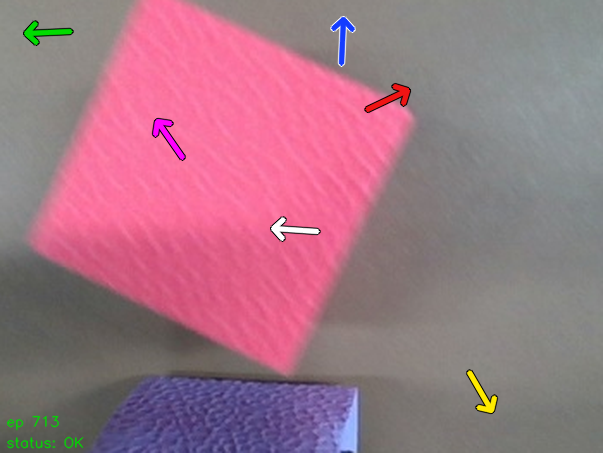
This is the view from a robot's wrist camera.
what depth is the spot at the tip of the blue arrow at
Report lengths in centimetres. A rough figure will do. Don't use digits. Twenty centimetres
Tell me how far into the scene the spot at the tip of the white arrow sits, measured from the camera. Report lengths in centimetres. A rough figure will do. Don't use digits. Fourteen centimetres
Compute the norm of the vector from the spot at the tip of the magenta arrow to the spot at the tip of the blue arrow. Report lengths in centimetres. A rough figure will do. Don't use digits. Eight centimetres
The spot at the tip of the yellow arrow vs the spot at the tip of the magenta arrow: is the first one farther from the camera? Yes
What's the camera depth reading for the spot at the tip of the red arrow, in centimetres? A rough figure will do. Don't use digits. Twenty centimetres
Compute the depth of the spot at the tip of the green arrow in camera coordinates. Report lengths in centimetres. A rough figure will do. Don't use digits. Twenty centimetres
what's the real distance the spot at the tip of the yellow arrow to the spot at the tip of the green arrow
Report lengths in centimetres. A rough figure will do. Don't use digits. Eighteen centimetres
